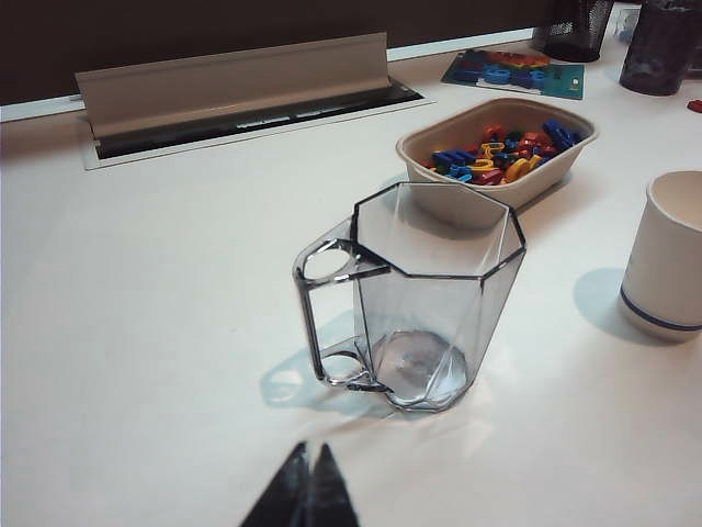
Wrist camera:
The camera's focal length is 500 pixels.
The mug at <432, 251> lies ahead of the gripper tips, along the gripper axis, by 0.177 m.
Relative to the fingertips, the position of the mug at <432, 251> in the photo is higher.
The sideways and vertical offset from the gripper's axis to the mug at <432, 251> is 0.047 m right and 0.046 m down.
